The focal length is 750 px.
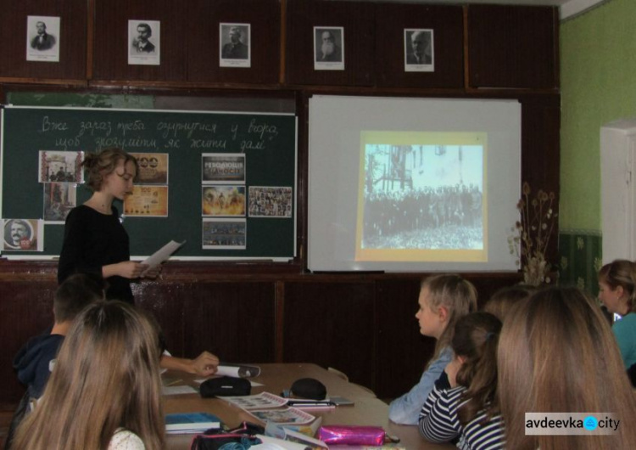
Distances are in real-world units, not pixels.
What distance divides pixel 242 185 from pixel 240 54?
2.96 feet

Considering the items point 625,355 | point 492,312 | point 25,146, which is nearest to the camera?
point 492,312

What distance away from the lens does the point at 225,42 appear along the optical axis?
520 centimetres

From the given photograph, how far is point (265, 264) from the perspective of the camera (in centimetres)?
526

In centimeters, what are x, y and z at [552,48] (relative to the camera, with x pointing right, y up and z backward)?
(171, 129, -548)

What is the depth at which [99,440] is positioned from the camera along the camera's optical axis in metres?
1.49

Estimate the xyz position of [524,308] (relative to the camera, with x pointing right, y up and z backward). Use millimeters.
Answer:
(405, -164, -1472)

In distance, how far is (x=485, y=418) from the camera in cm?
189

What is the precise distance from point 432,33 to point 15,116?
9.64 ft

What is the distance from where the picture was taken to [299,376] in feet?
10.3

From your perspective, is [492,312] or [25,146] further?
[25,146]

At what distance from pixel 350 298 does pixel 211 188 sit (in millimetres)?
1235

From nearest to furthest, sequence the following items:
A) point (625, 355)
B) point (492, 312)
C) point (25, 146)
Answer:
point (492, 312) → point (625, 355) → point (25, 146)

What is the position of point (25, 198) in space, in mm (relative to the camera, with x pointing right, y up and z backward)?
(-1964, 179, -5031)

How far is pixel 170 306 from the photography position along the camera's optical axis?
5.09 m

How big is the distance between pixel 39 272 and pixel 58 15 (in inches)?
67.7

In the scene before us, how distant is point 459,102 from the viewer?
17.8 feet

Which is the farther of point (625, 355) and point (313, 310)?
point (313, 310)

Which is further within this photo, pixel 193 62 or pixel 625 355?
pixel 193 62

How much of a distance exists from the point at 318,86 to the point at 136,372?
396 centimetres

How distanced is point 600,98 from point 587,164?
1.55 ft

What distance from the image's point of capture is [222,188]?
5.24m

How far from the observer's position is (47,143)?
199 inches
